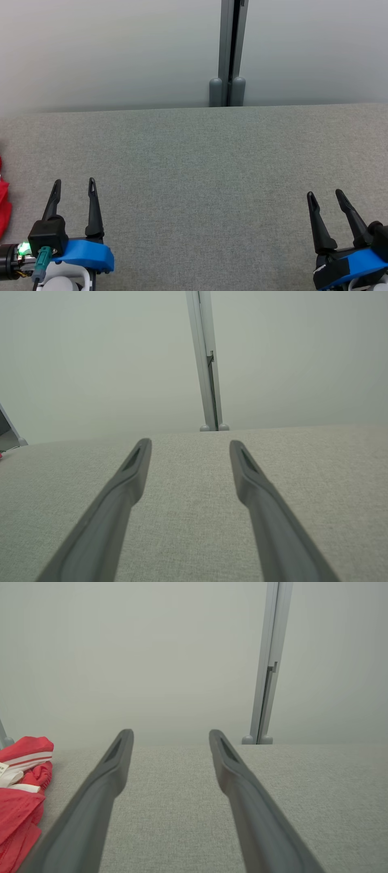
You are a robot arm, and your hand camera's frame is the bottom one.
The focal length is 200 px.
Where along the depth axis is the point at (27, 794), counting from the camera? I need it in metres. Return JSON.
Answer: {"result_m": 0.216}
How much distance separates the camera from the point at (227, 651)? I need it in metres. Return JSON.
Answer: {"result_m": 0.614}
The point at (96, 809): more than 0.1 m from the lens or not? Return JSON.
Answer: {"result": false}
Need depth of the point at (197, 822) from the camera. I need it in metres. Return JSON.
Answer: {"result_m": 0.252}
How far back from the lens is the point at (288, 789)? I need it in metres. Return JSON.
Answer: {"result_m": 0.305}
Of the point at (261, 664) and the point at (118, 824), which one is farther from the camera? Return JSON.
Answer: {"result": "point at (261, 664)"}
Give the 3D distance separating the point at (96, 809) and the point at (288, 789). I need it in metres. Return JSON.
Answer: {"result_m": 0.304}
